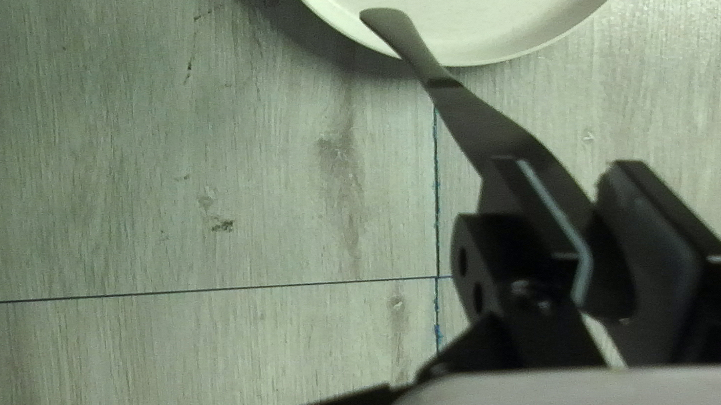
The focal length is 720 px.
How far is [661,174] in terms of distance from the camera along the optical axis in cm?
47.3

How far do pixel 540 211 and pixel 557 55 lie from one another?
0.34 metres

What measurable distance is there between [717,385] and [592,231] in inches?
2.88

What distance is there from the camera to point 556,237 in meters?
0.13

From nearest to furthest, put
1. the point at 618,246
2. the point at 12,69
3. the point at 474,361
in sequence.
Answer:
the point at 474,361 → the point at 618,246 → the point at 12,69

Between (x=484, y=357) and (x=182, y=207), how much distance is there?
0.34m

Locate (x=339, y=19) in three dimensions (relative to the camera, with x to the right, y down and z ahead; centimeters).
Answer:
(-1.3, -10.4, 41.0)

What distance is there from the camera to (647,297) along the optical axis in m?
0.14

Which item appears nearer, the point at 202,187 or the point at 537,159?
the point at 537,159

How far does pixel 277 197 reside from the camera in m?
0.44

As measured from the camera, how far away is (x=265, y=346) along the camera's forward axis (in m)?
0.45

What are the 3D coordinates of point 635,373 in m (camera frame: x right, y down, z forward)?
(0.031, 0.019, 0.085)

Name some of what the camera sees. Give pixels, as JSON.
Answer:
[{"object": "dark utensil", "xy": [494, 137]}]

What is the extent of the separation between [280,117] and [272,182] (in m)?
0.04

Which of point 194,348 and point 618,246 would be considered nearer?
point 618,246

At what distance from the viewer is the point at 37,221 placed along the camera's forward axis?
0.41 m

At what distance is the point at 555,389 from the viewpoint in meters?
0.08

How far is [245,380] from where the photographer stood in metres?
0.45
